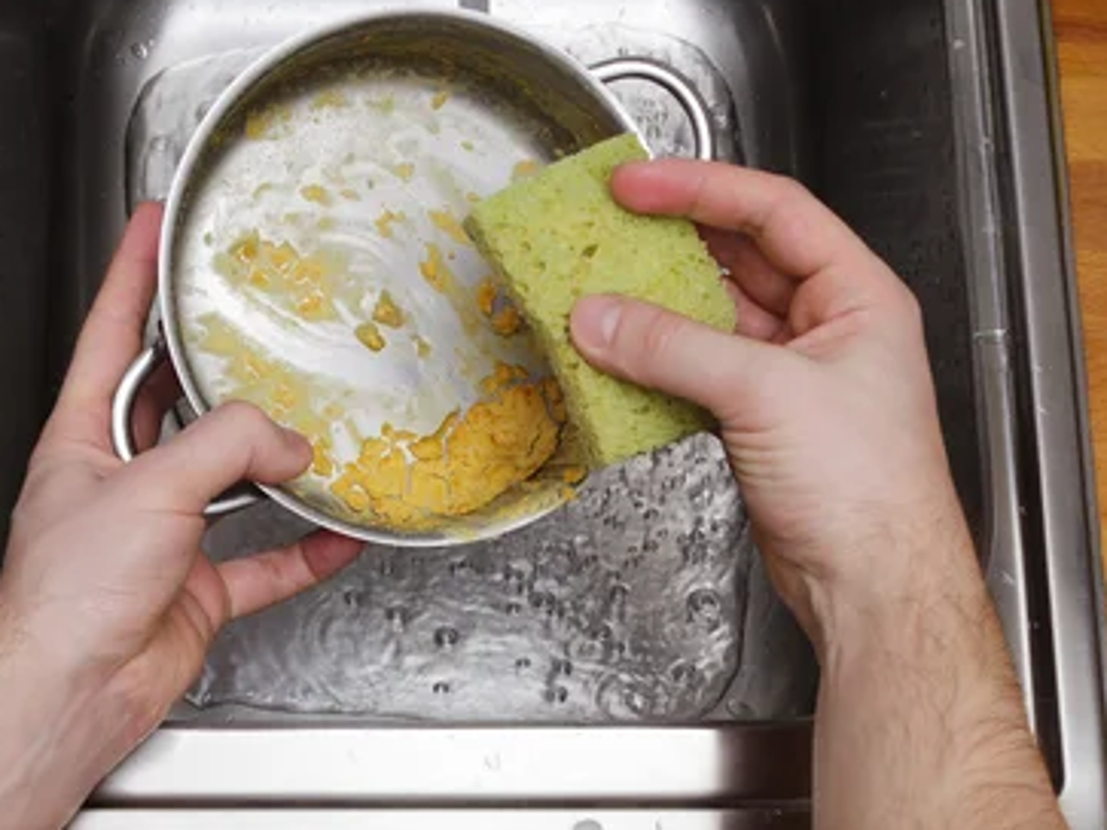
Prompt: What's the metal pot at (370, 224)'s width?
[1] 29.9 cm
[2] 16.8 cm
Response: [2] 16.8 cm

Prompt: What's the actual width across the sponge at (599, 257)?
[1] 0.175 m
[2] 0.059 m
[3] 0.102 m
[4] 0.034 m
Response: [2] 0.059 m

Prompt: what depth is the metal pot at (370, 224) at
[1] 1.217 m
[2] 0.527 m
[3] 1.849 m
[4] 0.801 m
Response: [4] 0.801 m

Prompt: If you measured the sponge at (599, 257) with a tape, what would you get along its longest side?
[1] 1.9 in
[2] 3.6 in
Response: [2] 3.6 in

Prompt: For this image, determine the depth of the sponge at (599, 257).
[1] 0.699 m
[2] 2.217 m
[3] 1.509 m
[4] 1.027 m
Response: [1] 0.699 m

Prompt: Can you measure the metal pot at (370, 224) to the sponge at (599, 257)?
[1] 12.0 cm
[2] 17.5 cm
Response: [1] 12.0 cm

